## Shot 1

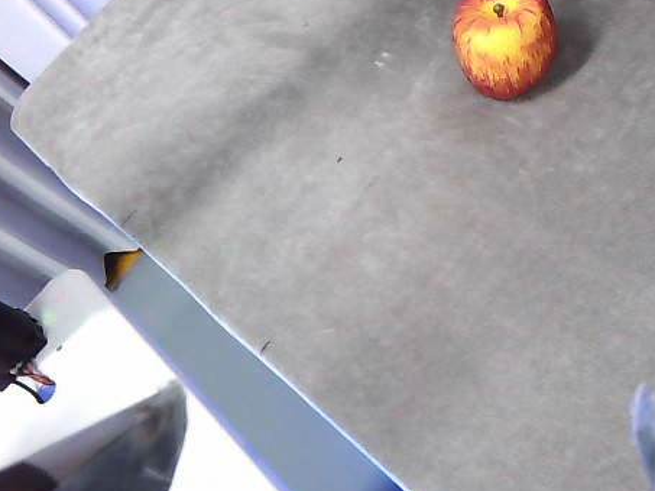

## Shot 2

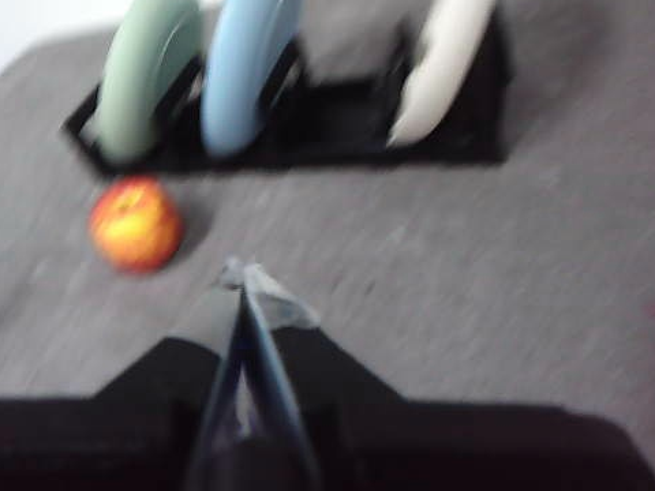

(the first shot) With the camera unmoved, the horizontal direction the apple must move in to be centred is left.
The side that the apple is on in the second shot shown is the left.
